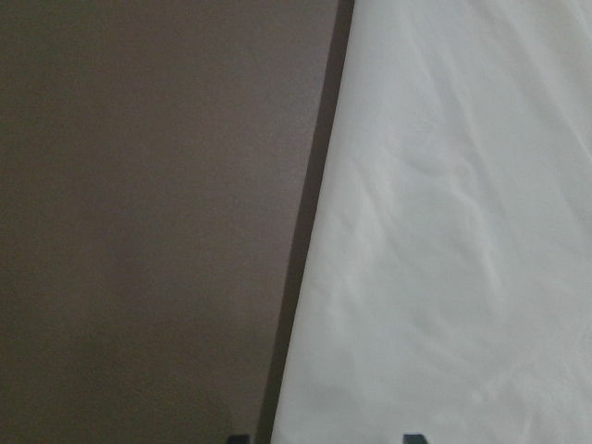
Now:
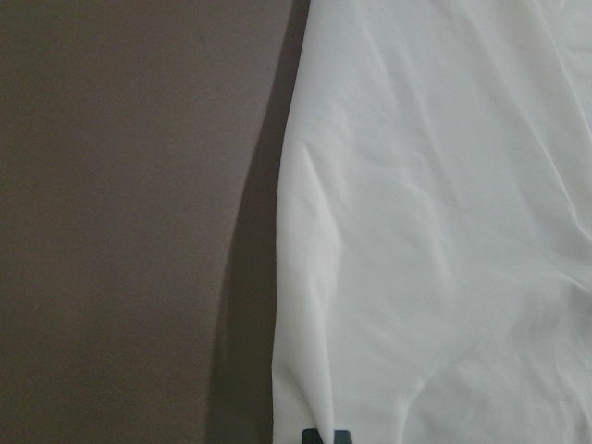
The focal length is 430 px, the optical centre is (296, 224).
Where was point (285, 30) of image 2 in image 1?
[330, 42]
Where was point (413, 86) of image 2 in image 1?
[457, 93]
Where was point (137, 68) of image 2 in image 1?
[191, 87]
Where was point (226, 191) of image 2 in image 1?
[279, 206]
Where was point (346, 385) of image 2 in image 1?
[401, 398]
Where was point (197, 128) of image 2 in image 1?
[250, 143]
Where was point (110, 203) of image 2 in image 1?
[171, 222]
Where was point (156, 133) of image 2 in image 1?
[212, 150]
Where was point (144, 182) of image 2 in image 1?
[202, 199]
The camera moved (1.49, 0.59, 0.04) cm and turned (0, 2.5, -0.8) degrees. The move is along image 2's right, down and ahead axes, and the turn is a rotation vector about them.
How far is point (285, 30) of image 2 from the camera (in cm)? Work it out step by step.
Same point in image 1: (330, 42)
Lens distortion: small
Corrected for the turn = (330, 42) rotated by (0, -2.5, 0.8) degrees = (314, 43)
Disparity in x = 314 - 285 = 29 px
Pixels from centre = 314 - 296 = 18 px
Depth = (focal length * move right - pixels from centre * move ahead) / disparity = (430 * 1.49 - 18 * 0.04) / 29 = (640.7 - 0.72) / 29 = 639.98 / 29 = 22.1 cm
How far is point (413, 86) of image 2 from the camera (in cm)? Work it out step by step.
Same point in image 1: (457, 93)
Lens distortion: small
Corrected for the turn = (457, 93) rotated by (0, -2.5, 0.8) degrees = (438, 97)
Disparity in x = 438 - 413 = 25 px
Pixels from centre = 438 - 296 = 142 px
Depth = (focal length * move right - pixels from centre * move ahead) / disparity = (430 * 1.49 - 142 * 0.04) / 25 = (640.7 - 5.68) / 25 = 635.02 / 25 = 25.4 cm
